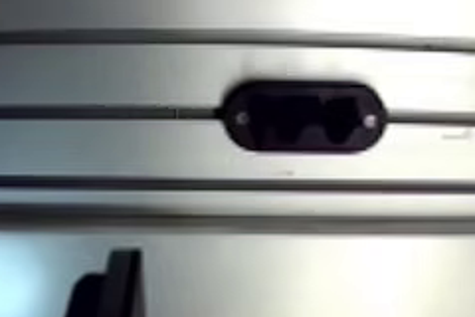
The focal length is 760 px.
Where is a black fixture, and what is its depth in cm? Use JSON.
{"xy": [303, 115], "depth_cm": 47.1}
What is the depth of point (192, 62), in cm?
46.9
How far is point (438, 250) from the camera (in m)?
0.51
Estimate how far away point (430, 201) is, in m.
0.51
